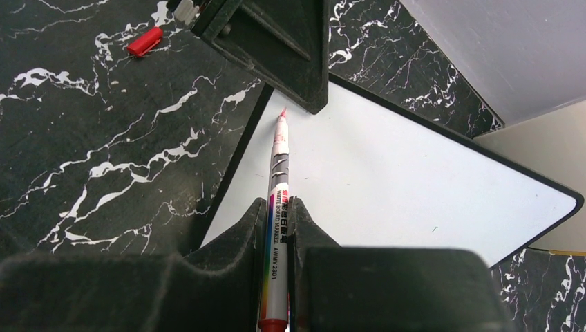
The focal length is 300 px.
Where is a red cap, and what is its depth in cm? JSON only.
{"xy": [149, 39], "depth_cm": 32.0}
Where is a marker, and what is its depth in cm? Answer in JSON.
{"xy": [273, 319], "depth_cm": 10.0}
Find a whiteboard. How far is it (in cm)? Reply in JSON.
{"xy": [399, 187], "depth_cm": 23.2}
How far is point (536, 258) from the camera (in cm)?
51.3
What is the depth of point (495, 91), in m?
0.543
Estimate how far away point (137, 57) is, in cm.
32.0
